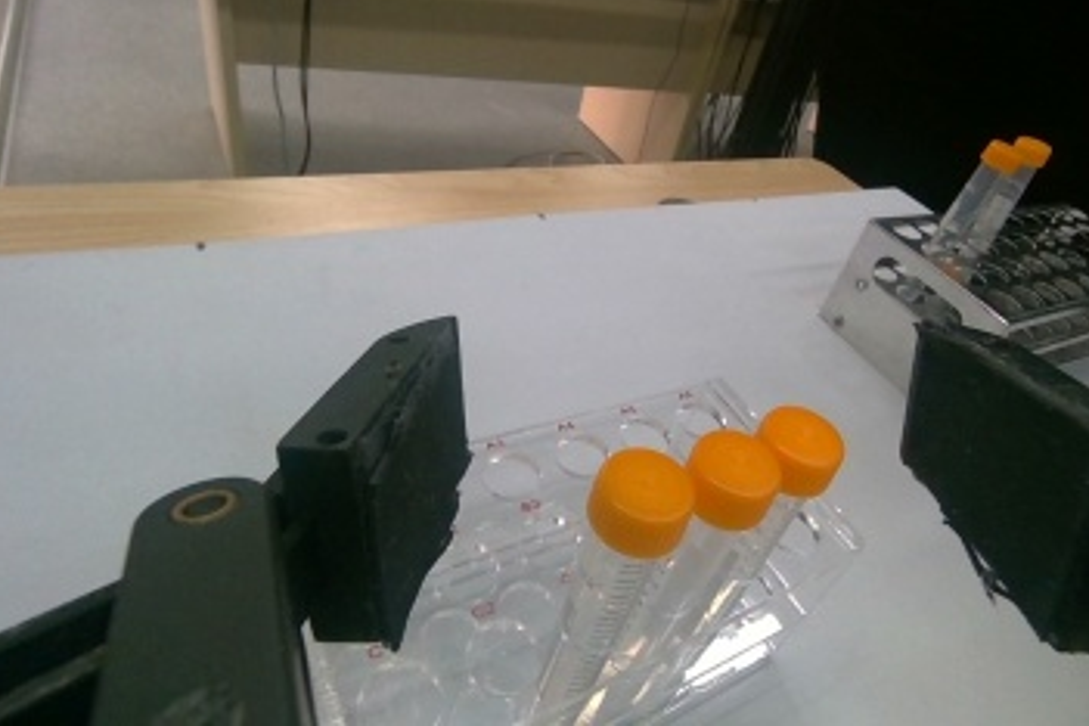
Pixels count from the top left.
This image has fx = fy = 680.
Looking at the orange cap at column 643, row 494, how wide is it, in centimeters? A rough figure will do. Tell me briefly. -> The orange cap at column 643, row 494 is roughly 2 cm across.
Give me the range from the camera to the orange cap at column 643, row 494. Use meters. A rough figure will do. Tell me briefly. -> The distance between the lens and the orange cap at column 643, row 494 is 0.13 m.
